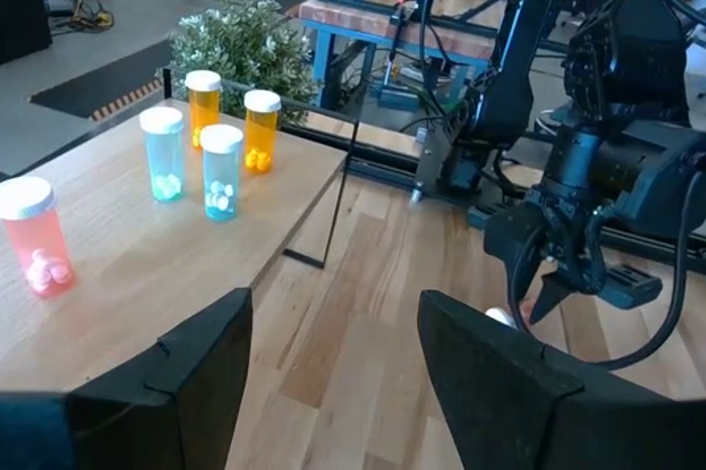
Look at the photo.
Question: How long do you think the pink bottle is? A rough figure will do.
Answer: Approx. 0.06m.

